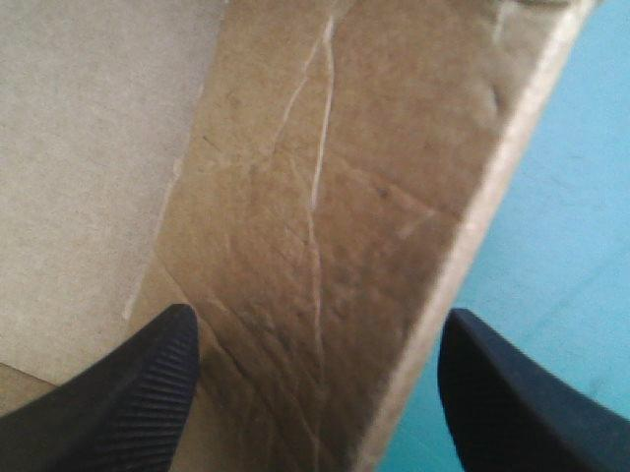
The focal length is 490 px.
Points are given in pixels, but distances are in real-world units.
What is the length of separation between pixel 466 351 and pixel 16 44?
0.182 m

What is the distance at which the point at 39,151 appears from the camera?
18.2 cm

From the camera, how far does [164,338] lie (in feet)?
0.324

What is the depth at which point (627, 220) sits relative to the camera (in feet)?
0.576

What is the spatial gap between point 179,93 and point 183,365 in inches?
4.05

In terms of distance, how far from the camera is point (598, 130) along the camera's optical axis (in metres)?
0.172

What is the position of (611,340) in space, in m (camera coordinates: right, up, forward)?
(0.110, -0.047, 0.182)

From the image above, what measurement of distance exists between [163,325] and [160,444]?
0.076ft

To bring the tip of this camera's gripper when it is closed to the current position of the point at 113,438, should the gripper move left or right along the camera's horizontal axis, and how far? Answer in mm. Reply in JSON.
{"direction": "left", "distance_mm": 32}

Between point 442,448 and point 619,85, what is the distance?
151 millimetres

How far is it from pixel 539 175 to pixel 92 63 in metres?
0.166

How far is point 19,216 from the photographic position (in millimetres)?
187

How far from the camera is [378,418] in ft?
0.302

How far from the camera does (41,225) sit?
187 mm

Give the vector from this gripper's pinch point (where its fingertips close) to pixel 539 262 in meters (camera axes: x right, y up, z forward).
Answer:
(0.082, 0.014, 0.058)

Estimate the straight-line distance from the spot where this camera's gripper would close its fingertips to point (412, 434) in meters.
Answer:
0.100

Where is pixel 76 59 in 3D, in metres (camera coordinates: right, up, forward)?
(-0.085, 0.055, 0.176)

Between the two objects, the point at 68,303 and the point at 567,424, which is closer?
the point at 567,424

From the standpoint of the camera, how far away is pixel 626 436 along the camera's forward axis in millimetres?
69

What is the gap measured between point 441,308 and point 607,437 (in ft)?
0.100

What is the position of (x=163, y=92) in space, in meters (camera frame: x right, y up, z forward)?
(-0.054, 0.043, 0.175)

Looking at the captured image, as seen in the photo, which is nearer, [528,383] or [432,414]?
[528,383]

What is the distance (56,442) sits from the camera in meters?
0.064

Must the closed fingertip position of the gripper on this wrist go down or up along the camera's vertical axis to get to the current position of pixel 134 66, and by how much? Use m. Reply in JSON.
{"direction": "up", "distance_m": 0.085}
